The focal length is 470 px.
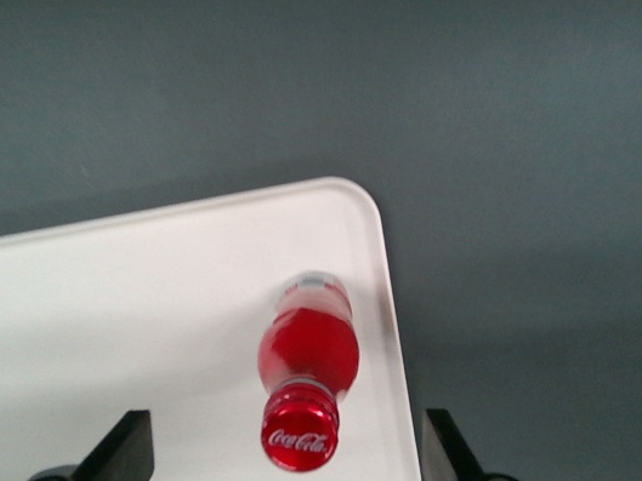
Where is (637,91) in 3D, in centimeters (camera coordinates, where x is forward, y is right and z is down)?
(32.7, 21.8, -10.3)

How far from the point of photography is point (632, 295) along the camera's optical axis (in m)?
0.344

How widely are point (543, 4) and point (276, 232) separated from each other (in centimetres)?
23.6

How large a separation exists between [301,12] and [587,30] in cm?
19.3

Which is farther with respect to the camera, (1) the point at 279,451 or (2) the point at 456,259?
(2) the point at 456,259

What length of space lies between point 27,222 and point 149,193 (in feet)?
0.298

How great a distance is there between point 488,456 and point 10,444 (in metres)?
0.367

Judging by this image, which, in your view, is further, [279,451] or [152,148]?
[152,148]

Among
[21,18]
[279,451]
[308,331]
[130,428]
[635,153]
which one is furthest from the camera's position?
[635,153]

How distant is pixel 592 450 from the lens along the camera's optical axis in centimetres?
35.7

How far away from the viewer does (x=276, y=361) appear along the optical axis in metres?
0.221

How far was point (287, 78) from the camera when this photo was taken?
320 mm

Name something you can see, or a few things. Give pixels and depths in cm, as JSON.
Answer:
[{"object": "coke bottle", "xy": [310, 374], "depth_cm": 20.4}, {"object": "pale beige-pink tray", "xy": [102, 319], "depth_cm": 33.4}]

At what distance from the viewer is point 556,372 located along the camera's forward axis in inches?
13.75

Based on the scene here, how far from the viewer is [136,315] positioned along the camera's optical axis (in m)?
0.334

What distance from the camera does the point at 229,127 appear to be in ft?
1.058

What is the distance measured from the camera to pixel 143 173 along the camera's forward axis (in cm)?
32.4

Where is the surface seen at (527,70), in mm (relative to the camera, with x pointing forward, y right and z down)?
(323, 140, -116)
